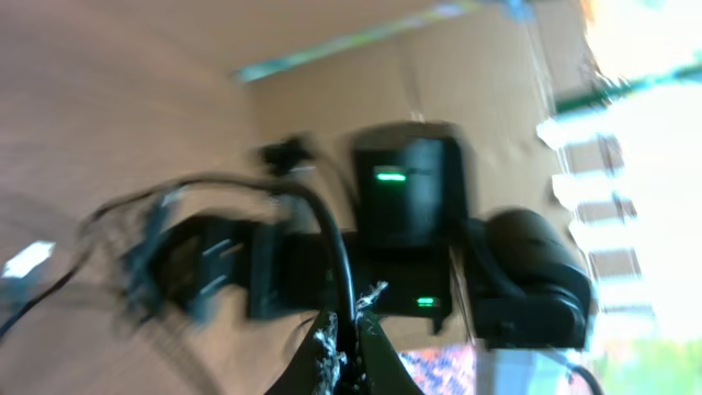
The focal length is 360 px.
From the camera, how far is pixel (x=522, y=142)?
83.2 cm

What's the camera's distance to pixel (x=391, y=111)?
90.8 cm

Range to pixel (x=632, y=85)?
76.2 cm

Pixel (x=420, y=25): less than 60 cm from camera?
no

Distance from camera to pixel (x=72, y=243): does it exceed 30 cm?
yes

